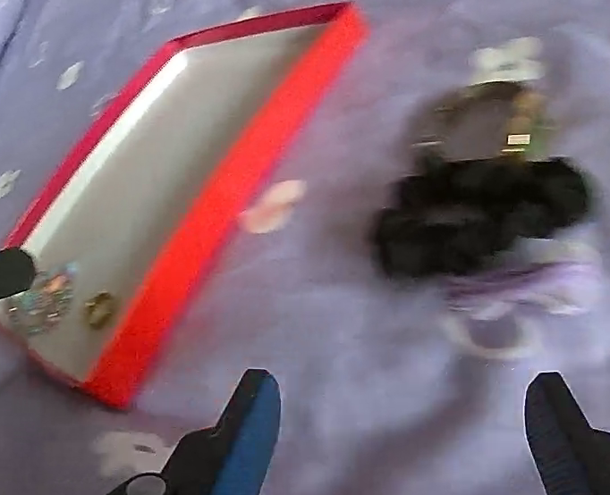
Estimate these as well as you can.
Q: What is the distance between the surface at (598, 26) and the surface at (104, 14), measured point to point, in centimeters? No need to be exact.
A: approximately 57 cm
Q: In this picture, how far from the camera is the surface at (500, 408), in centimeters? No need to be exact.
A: approximately 16 cm
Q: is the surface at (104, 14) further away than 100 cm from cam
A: no
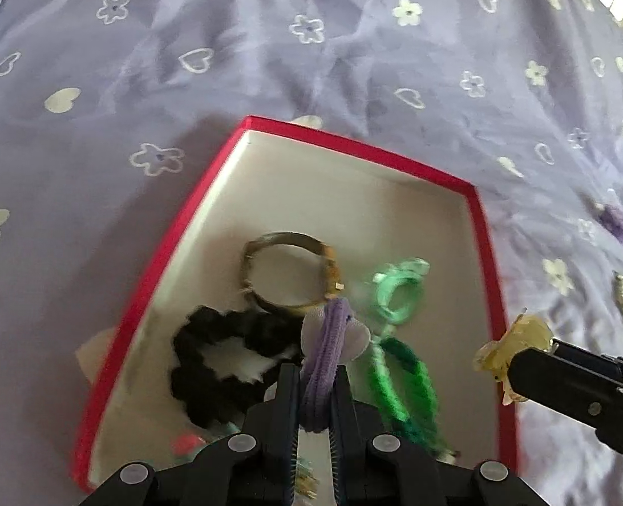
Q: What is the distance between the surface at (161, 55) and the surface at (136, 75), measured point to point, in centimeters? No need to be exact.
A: approximately 4 cm
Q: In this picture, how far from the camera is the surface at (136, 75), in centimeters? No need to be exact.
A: approximately 30 cm
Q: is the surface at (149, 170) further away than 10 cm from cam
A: yes
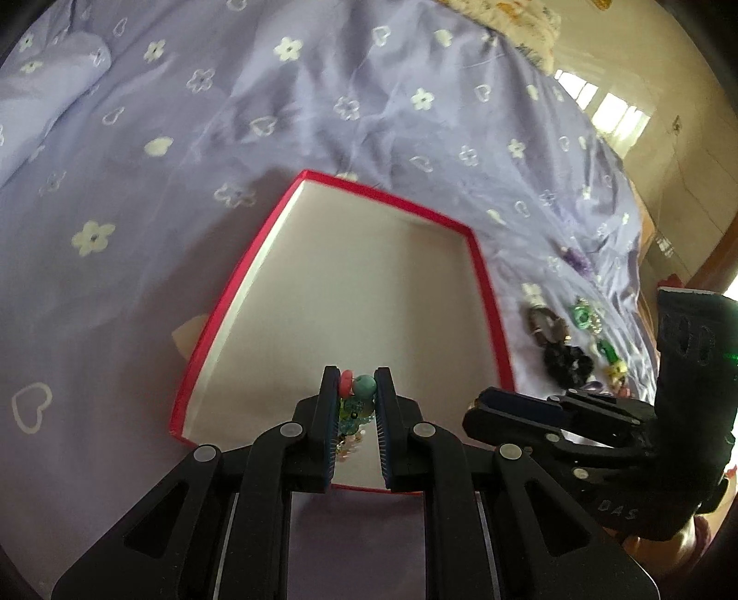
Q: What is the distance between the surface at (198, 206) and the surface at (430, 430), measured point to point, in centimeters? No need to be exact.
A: approximately 25 cm
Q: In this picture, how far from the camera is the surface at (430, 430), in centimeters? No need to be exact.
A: approximately 8 cm
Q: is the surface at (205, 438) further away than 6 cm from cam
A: yes
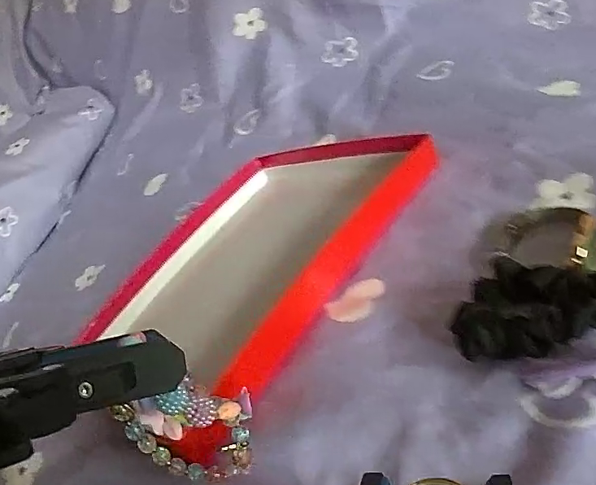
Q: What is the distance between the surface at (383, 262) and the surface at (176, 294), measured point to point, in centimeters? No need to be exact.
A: approximately 20 cm
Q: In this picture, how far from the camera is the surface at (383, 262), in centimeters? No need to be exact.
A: approximately 31 cm
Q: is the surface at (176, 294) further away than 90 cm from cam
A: no
